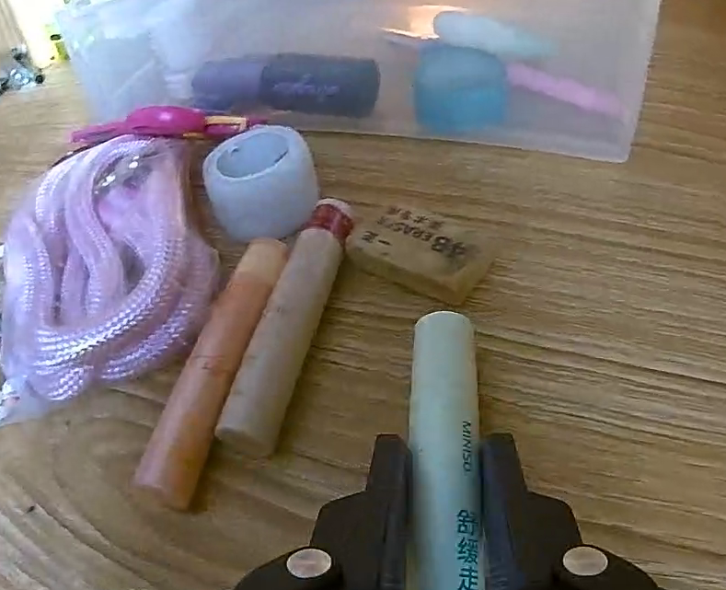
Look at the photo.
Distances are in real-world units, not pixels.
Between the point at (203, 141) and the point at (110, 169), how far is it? 1.5 inches.
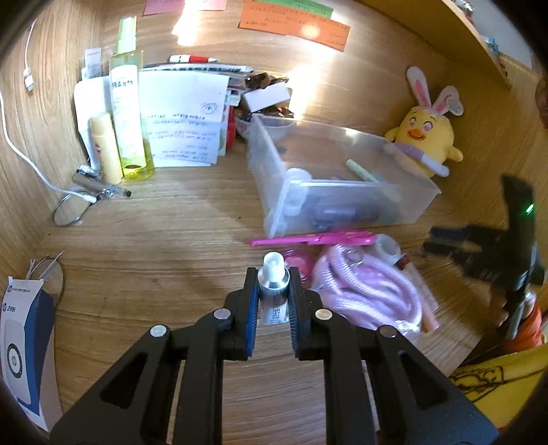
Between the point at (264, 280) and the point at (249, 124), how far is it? 10.5 inches.
